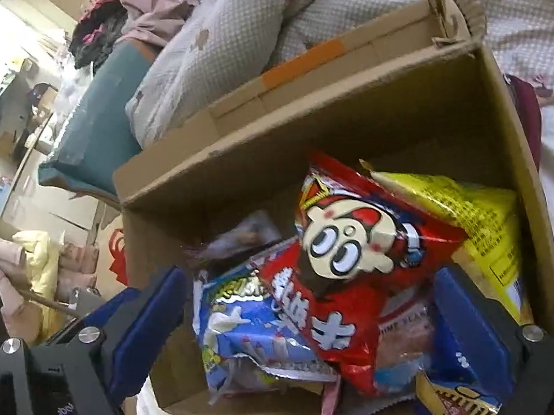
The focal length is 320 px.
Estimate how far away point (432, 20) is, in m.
0.26
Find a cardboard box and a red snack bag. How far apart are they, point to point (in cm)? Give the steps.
Cardboard box: at (433, 108), depth ≈ 17.4 cm
Red snack bag: at (355, 230), depth ≈ 12.5 cm
Gap across the image ≈ 8.2 cm
Depth gap = 17.4 − 12.5 = 4.9 cm
Straight-line distance = √(gap across the image² + depth gap²) = √(8.2² + 4.9²) = 9.6 cm
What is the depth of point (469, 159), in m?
0.20
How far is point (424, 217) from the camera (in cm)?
12.1
